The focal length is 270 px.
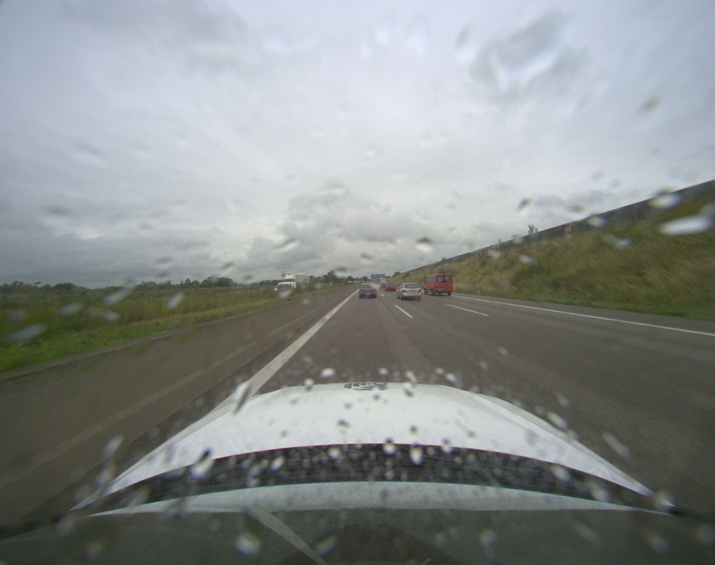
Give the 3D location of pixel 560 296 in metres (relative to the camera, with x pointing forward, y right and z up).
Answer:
(21.53, 15.95, -1.25)

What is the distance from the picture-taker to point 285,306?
823cm

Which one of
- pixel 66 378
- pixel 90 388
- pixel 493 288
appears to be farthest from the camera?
pixel 493 288

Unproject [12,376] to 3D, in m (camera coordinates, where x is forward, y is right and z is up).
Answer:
(1.87, -2.45, -0.66)

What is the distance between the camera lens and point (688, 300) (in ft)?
43.7

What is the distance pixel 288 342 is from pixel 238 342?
1971 mm

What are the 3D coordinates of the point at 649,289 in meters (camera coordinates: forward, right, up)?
(15.43, 16.55, -0.50)

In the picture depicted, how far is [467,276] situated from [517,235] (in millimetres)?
10437

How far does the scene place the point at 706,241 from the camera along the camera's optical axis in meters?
16.1

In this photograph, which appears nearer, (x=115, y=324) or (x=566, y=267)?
(x=115, y=324)

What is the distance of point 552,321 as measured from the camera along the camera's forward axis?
9.72 m

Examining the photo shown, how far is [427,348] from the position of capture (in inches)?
243

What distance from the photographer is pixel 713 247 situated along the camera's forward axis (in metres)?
15.3

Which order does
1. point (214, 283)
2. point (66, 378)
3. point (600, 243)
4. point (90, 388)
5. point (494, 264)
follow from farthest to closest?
point (494, 264) → point (600, 243) → point (214, 283) → point (90, 388) → point (66, 378)

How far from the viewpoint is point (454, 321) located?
10.2 metres

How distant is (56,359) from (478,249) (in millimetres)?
64838

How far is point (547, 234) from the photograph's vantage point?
122 ft

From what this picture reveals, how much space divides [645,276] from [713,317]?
27.7ft

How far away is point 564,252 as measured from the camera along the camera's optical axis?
29.0 meters

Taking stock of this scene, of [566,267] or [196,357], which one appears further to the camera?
[566,267]

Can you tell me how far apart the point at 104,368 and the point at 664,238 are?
2957 cm

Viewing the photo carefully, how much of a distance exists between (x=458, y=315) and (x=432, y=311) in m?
1.78

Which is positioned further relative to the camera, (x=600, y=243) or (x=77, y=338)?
(x=600, y=243)
